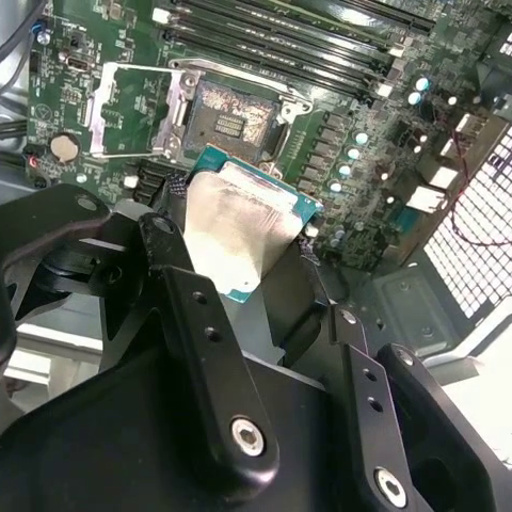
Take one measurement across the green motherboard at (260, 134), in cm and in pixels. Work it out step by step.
Physical span ~ 31.7 cm
Endpoints: (28, 134), (474, 134)
Span in pixels = 474 - 28 = 446 px
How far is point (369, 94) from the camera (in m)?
0.28
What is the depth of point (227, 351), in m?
0.08
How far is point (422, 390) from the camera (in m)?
0.10
